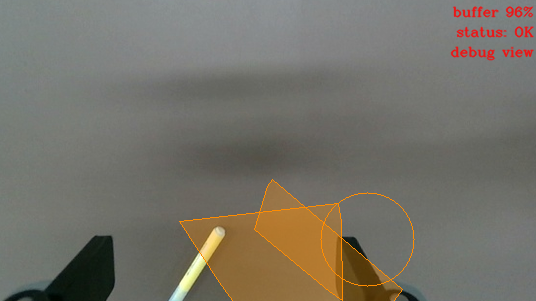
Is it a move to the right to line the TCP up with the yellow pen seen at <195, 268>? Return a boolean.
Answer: False
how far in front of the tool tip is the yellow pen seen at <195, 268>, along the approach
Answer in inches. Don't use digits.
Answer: Twelve inches.
